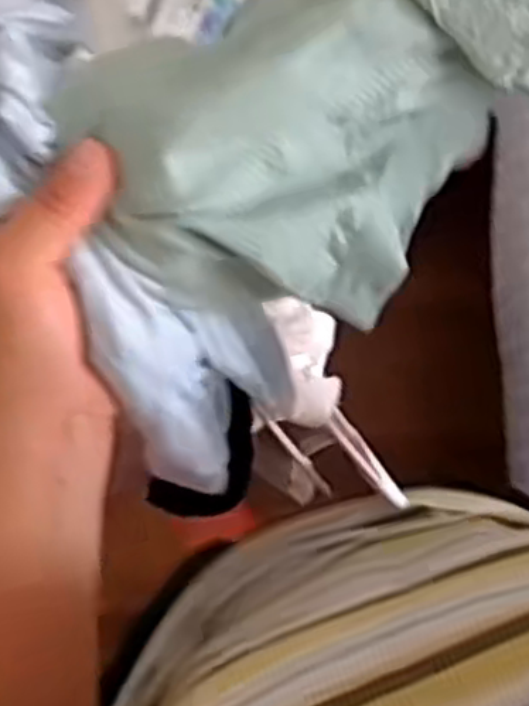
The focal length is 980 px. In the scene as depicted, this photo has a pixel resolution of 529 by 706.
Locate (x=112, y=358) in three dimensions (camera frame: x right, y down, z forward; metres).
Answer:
(-0.054, 0.002, 0.359)

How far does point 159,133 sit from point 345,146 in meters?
0.085

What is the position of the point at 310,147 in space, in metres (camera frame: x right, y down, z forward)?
(0.018, -0.079, 0.372)

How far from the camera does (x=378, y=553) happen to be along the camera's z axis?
0.462m

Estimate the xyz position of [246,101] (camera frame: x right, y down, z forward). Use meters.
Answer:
(-0.006, -0.088, 0.343)

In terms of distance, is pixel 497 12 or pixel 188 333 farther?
pixel 188 333

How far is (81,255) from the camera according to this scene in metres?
0.350

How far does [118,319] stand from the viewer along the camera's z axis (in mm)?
356

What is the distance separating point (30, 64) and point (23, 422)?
0.405ft

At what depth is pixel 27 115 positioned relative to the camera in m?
0.334

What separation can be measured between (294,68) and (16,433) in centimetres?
16.2

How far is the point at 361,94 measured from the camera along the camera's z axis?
0.367 m

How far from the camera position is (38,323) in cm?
34.6

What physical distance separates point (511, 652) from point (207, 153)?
0.629 feet

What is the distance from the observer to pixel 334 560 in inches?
18.65

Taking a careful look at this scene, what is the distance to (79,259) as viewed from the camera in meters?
0.349

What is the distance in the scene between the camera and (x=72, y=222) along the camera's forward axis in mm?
342

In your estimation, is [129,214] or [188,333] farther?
[188,333]

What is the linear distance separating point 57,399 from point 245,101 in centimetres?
12.5

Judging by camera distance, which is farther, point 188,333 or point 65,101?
point 188,333
